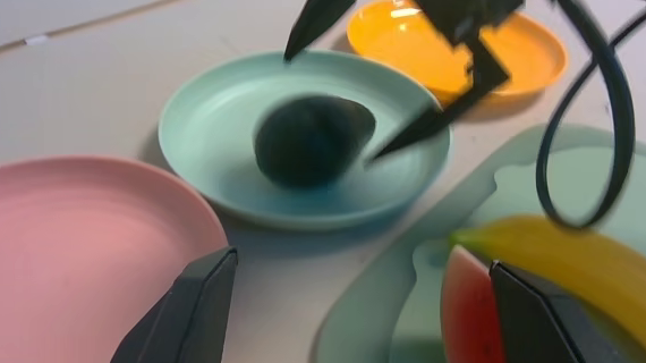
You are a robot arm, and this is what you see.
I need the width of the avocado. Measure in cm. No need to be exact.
6
